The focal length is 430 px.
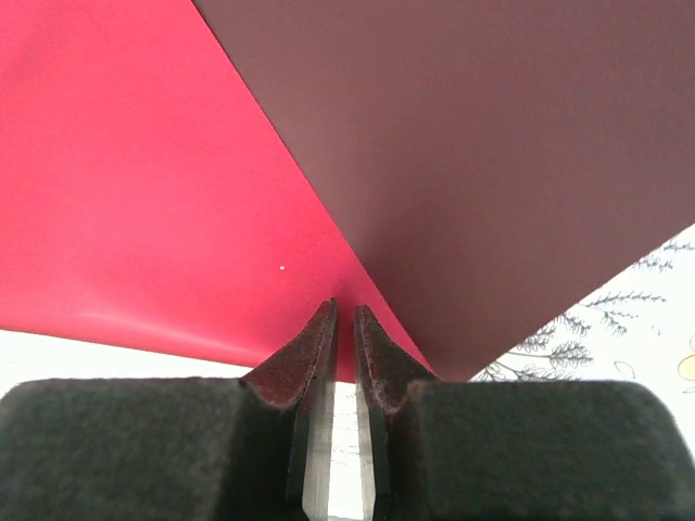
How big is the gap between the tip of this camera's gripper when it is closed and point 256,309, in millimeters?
34

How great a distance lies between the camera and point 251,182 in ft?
0.477

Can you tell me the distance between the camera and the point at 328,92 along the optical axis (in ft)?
0.449

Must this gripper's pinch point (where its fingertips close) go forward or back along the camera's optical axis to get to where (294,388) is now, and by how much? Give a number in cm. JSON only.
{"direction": "back", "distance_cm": 6.9}

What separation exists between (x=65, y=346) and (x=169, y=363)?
0.043 meters

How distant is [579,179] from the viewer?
13.8cm

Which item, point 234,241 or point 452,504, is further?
point 234,241

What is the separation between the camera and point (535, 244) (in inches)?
5.68

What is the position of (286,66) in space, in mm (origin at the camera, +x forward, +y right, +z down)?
(136, -20, -61)

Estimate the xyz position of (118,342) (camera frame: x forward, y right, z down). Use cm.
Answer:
(16.6, -9.0, 3.3)

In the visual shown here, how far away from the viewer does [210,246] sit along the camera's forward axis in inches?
5.99

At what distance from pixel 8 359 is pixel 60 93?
111mm

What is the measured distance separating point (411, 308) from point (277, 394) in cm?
8.8

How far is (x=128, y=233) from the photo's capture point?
6.04 inches

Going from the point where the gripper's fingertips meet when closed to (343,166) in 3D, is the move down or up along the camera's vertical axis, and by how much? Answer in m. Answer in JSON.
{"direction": "up", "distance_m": 0.050}

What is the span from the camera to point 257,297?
0.156m

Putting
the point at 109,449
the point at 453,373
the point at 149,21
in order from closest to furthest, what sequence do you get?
the point at 109,449 < the point at 149,21 < the point at 453,373

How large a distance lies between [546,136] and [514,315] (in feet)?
0.202

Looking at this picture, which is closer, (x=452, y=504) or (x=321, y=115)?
(x=452, y=504)

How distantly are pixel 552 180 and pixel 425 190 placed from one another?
41mm

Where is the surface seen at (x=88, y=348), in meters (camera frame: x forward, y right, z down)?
(0.169, -0.104, 0.036)

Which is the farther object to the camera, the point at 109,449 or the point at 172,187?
the point at 172,187

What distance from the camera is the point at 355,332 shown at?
0.433 feet

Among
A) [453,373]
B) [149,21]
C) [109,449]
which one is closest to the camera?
[109,449]

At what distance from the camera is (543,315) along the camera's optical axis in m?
0.151

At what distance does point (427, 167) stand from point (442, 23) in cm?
4.3

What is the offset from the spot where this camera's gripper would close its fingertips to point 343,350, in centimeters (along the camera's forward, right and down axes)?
(0.9, 0.0, 1.5)
